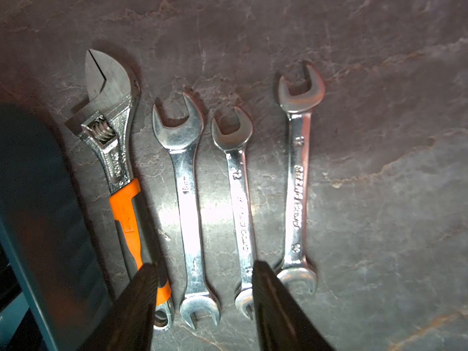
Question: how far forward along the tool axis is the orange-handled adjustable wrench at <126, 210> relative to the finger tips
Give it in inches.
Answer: 2.3

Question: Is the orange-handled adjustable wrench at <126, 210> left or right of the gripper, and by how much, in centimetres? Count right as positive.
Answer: -5.4

